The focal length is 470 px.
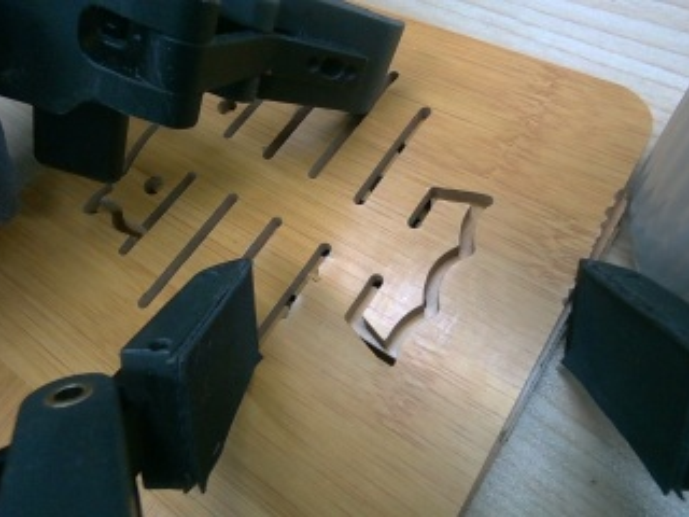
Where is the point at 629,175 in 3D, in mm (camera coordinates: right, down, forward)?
(68, -20, 107)

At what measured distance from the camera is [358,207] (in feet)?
0.339

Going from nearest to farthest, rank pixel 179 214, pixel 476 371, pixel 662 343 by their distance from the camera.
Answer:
pixel 662 343 → pixel 476 371 → pixel 179 214

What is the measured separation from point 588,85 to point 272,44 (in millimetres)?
82

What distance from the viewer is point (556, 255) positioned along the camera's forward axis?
0.091 metres

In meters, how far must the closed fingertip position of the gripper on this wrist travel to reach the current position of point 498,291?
0.021

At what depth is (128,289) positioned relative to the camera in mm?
105

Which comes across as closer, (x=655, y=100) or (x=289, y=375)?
(x=289, y=375)

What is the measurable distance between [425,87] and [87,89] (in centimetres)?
8.3

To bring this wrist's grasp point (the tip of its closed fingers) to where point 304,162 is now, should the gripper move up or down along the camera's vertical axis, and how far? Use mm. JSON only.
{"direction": "up", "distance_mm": 32}

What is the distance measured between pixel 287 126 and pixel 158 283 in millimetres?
57

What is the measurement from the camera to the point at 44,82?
0.268 ft

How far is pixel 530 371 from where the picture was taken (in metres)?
0.091

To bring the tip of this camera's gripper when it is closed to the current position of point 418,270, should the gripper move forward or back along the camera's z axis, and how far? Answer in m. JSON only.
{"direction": "back", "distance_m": 0.018}

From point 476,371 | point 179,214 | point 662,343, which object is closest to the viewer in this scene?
point 662,343

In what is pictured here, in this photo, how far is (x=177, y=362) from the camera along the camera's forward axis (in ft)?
0.207

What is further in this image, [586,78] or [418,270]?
[586,78]

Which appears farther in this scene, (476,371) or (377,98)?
(377,98)

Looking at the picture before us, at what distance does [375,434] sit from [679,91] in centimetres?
12.9

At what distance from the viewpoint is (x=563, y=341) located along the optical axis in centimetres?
10.2

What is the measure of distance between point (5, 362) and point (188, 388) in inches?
2.52

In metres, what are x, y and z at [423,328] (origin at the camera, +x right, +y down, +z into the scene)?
(0.015, 0.013, 0.089)

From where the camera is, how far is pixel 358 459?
3.23 inches

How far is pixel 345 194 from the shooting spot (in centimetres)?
10.8

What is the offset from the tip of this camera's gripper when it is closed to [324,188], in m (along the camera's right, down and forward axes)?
(-0.021, -0.023, 0.003)

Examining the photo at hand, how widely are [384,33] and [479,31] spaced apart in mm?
60

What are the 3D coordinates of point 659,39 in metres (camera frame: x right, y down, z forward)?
(0.098, -0.068, 0.138)
